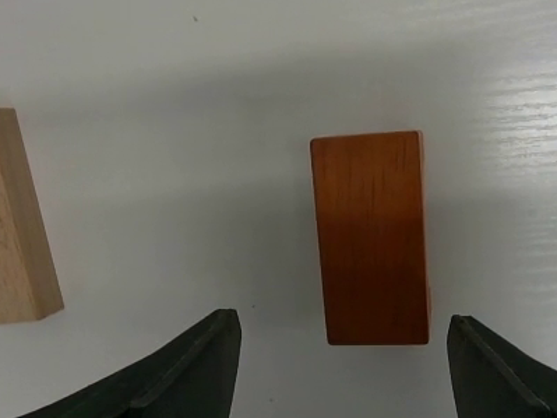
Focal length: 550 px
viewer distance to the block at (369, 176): 0.145 meters
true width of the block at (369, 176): 0.029 meters
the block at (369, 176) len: 0.058 meters
